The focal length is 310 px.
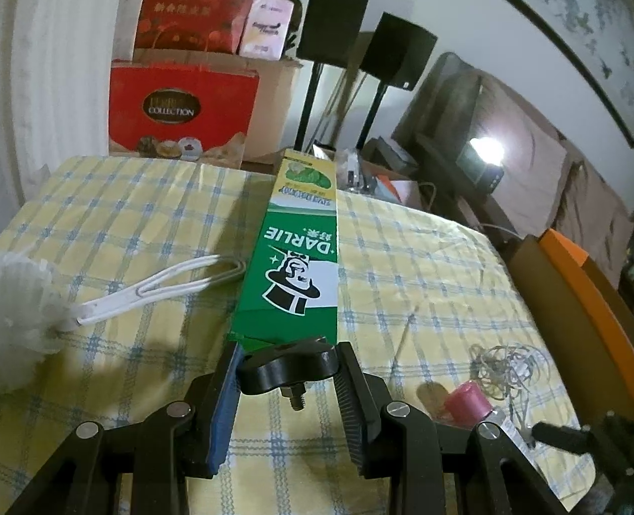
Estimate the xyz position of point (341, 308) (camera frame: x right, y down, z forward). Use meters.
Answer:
(0.019, 0.038, 0.232)

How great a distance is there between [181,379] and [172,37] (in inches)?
24.98

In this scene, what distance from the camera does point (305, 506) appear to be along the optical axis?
120mm

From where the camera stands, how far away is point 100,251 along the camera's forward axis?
192 millimetres

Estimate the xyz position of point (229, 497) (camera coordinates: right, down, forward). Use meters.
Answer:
(-0.039, 0.116, 0.112)

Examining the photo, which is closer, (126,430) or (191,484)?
(126,430)

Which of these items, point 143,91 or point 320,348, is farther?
point 143,91

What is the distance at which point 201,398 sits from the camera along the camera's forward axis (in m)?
0.080

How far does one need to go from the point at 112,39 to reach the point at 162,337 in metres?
0.470

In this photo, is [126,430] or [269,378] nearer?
[126,430]

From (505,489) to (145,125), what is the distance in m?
0.675

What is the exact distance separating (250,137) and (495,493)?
2.436 feet

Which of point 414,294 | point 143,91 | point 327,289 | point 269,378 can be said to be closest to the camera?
point 269,378

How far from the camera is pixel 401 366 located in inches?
8.21

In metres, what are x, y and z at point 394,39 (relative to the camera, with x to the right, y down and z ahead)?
(0.243, -0.634, 0.721)

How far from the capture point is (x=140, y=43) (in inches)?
17.39

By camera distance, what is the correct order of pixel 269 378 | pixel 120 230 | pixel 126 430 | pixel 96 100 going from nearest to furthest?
1. pixel 126 430
2. pixel 269 378
3. pixel 120 230
4. pixel 96 100

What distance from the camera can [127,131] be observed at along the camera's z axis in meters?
0.500

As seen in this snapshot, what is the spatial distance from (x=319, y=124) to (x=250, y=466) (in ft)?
3.667

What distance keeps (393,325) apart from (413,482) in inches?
7.47

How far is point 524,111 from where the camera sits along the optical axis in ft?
2.816

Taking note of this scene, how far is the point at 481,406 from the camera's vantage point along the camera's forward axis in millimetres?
176

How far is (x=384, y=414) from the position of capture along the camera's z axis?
76 millimetres
